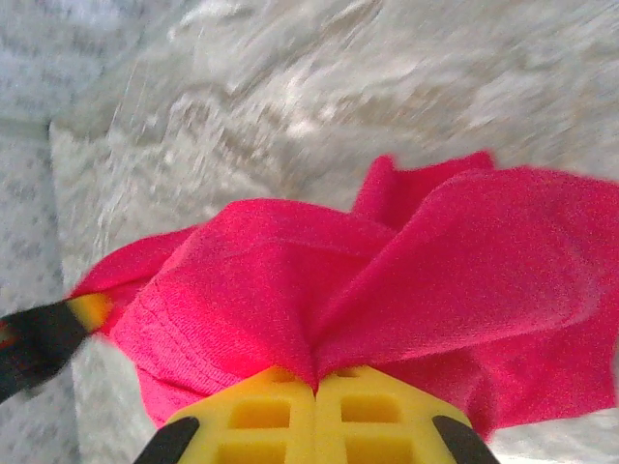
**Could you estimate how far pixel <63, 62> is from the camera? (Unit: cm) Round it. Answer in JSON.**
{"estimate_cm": 58}

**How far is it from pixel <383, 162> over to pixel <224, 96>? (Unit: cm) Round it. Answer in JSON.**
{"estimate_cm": 22}

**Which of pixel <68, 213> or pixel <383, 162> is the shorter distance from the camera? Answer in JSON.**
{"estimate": "pixel <383, 162>"}

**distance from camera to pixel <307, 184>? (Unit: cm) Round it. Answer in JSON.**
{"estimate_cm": 36}

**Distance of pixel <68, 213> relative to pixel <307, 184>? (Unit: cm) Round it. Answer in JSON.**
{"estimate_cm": 53}

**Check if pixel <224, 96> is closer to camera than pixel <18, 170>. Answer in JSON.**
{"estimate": true}

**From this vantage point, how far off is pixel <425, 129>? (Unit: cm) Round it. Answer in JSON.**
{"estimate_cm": 30}

